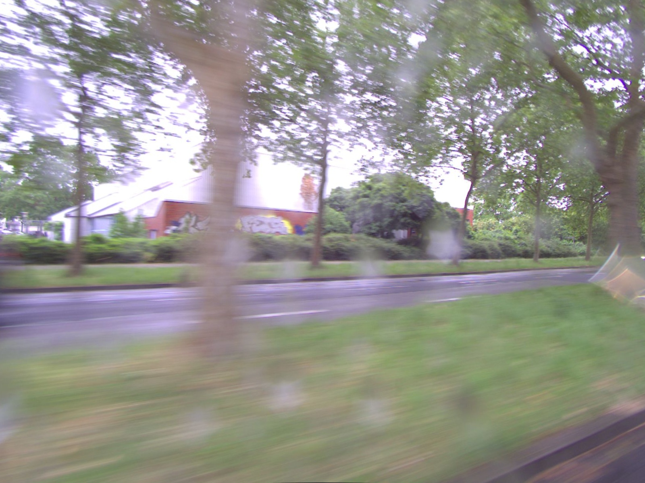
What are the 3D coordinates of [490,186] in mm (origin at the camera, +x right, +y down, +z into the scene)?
(13539, -4196, 31791)

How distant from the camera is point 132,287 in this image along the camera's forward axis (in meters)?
12.8

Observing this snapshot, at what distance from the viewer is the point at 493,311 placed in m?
6.74

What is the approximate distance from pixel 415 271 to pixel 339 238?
9.77 meters

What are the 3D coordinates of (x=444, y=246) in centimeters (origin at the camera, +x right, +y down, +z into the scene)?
(1105, 43, 3577)

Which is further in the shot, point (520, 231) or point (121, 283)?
point (520, 231)

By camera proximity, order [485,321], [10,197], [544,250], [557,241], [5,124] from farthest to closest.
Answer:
[10,197] > [557,241] > [544,250] > [5,124] > [485,321]

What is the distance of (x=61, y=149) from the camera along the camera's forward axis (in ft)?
58.2

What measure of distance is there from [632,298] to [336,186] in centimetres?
3310

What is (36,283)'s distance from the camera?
685 centimetres

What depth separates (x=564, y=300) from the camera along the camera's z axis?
28.3 ft

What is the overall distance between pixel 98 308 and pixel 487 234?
40616mm

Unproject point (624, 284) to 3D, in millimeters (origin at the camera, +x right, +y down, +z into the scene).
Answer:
(7038, 963, 9185)

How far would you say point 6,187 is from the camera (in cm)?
6732

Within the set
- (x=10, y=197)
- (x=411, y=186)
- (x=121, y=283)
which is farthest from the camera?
(x=10, y=197)

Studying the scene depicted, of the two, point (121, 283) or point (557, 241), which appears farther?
point (557, 241)

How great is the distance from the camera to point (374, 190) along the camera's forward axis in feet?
115

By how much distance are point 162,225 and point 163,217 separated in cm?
55

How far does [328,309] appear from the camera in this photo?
8.76m

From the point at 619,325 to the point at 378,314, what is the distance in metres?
3.66

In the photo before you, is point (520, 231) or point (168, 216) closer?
point (168, 216)

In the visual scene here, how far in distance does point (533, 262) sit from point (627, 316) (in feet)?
79.5

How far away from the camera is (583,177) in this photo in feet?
112
